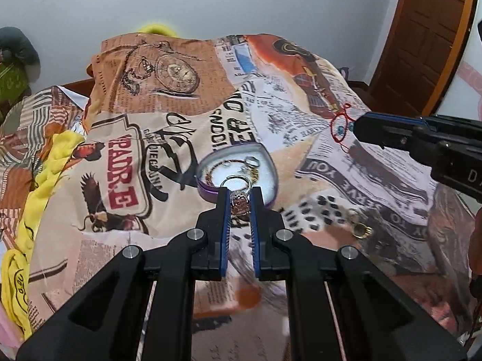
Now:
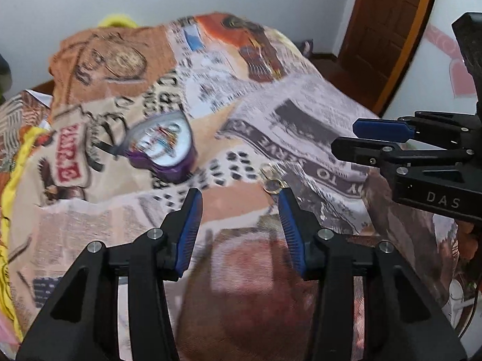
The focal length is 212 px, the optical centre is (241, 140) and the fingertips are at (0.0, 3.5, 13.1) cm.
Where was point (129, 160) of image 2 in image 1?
[199, 192]
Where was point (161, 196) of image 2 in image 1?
[241, 236]
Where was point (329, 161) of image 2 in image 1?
[397, 205]
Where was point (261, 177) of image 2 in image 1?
[349, 222]
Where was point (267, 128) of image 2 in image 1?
[346, 171]
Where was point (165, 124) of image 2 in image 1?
[241, 155]
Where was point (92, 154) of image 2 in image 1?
[153, 180]
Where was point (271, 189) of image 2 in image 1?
[358, 234]
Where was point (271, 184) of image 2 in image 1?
[357, 228]
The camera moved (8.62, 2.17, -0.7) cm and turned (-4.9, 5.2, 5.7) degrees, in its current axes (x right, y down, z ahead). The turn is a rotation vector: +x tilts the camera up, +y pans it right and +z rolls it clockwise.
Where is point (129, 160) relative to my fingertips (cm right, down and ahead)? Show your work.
Match in image 1: (199, 192)
Lens distortion: too large to triangulate
Depth ≈ 25.9 cm
Right of the camera ≈ -15.3 cm
Down from the camera ≈ 2.7 cm
Offset = (right, down, depth) − fingertips = (-15.3, 2.7, 25.9) − (0.0, 3.5, 13.1) = (-15.3, -0.8, 12.8) cm
Between the fingers? no
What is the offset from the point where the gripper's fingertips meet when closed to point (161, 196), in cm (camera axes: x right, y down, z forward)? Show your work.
Match in image 1: (241, 236)
Lens distortion: too large to triangulate
Depth ≈ 23.8 cm
Right of the camera ≈ -9.7 cm
Down from the camera ≈ 6.8 cm
Offset = (right, down, depth) − fingertips = (-9.7, 6.8, 23.8) − (0.0, 3.5, 13.1) = (-9.7, 3.3, 10.7) cm
Between the fingers? no
